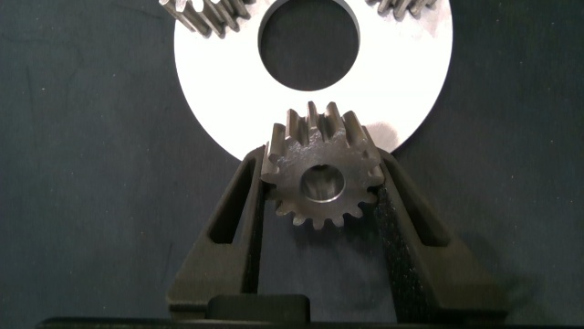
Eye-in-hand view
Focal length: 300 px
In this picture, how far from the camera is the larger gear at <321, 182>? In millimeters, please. 110 mm.
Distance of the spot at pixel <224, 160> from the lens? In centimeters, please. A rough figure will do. 16 cm.
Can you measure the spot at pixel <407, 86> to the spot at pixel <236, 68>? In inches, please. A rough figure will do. 3 in.
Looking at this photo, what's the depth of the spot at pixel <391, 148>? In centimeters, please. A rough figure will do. 15 cm.
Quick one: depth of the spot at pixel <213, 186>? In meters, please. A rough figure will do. 0.16 m.
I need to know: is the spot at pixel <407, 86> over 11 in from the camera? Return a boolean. False
